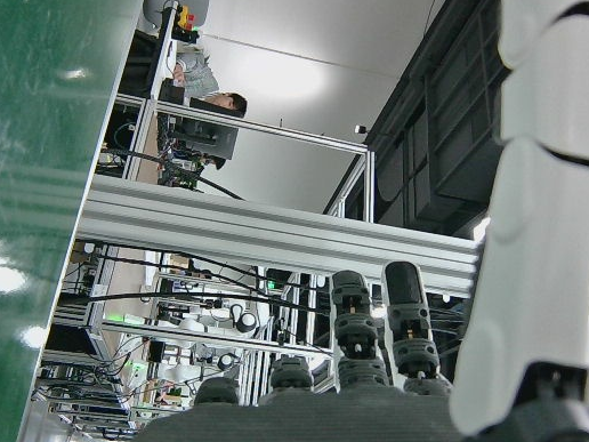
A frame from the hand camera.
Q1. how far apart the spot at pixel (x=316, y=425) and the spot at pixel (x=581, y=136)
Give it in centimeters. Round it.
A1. ~7 centimetres

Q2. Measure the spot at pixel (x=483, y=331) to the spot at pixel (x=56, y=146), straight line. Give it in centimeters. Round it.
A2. ~26 centimetres

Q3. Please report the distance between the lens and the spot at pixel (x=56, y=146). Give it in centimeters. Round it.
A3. ~29 centimetres

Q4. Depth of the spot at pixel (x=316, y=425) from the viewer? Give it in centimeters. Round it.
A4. ~10 centimetres

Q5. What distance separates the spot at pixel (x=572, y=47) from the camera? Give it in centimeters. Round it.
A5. ~8 centimetres

